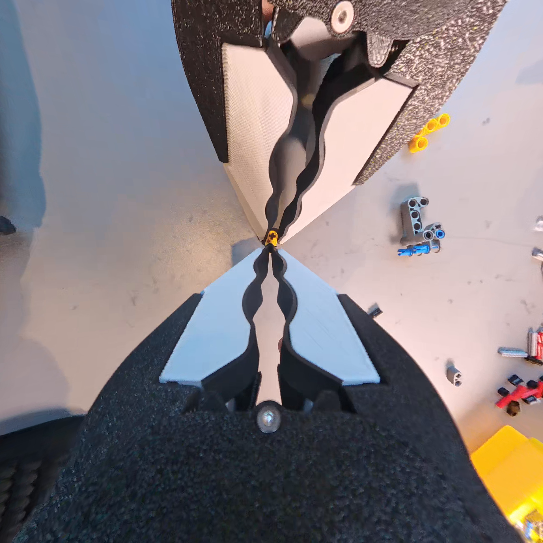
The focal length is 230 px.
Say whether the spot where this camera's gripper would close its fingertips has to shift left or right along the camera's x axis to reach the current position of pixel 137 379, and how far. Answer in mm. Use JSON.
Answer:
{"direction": "left", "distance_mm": 37}

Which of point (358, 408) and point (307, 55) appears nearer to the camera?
point (358, 408)

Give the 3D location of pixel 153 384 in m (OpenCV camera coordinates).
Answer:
(-0.032, 0.031, 0.062)

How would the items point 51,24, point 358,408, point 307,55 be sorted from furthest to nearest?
point 51,24 → point 307,55 → point 358,408

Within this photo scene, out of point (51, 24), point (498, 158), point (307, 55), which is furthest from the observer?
point (498, 158)

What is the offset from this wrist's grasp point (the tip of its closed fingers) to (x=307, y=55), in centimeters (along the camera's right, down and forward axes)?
(1.4, -7.3, -6.1)

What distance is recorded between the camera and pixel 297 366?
2.76 inches

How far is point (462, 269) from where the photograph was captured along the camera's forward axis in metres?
0.18

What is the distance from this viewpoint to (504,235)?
6.83 inches

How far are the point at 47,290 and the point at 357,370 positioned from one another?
8.30 inches

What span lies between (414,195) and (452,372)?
6.16 inches

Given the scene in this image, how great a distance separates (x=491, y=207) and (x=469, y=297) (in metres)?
0.07

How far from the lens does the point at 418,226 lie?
15.6 cm

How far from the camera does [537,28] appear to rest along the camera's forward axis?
14.0 cm

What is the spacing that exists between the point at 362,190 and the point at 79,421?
0.947 ft

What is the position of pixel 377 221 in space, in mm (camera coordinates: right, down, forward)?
(77, -36, 166)

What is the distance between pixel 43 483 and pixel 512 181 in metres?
0.43

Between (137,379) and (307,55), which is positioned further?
(307,55)

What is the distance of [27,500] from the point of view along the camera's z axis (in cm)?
18.6

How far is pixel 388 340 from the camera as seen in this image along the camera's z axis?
0.247ft

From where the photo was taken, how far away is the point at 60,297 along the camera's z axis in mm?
166

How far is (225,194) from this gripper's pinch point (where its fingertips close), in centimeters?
4.9

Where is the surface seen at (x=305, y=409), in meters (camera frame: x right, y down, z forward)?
(0.029, 0.118, 0.194)

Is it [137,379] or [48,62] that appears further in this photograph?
[48,62]

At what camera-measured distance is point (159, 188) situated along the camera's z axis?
0.496 ft

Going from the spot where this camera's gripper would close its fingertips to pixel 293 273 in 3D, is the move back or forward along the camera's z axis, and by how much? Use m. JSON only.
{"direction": "back", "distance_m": 0.044}

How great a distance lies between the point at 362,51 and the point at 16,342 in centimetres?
27.6
